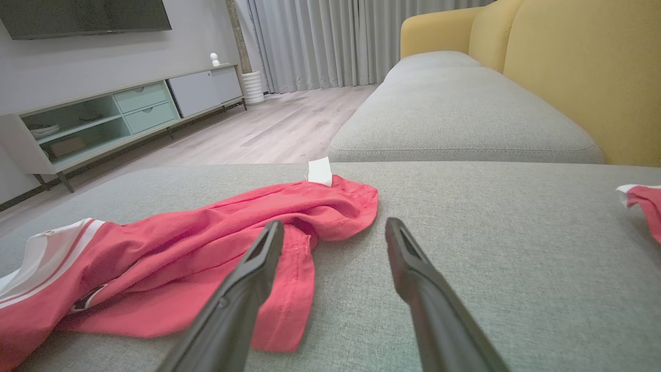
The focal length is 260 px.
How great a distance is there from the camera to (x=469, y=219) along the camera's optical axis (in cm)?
22.9

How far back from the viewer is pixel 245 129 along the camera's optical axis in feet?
7.24

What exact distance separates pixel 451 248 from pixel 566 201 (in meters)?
0.14

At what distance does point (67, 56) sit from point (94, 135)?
23.94 inches

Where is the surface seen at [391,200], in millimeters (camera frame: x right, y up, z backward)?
(65, 6, -271)

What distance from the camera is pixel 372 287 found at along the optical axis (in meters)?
0.18

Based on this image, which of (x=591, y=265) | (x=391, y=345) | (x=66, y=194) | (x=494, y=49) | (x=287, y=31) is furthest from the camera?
(x=287, y=31)

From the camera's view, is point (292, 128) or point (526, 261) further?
point (292, 128)

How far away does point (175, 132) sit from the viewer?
249.4 centimetres

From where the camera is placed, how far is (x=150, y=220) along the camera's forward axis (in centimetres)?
22.2

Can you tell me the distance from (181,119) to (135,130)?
0.43 m

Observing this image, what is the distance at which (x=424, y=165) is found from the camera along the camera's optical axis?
14.57 inches

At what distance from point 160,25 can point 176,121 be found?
91.5 centimetres

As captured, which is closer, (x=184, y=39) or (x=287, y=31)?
(x=184, y=39)

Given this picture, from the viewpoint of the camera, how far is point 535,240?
19.8 cm

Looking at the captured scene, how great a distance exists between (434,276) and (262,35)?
4.36 m

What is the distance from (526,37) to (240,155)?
1.55m

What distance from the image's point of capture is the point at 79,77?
1.76 m

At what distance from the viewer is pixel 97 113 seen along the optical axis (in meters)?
1.70

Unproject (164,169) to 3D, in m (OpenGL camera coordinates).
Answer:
(-0.338, 0.075, -0.512)

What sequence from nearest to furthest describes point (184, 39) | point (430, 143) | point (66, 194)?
point (430, 143)
point (66, 194)
point (184, 39)

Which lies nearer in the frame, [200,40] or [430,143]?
[430,143]

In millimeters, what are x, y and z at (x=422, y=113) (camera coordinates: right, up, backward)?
(220, 224, -609)
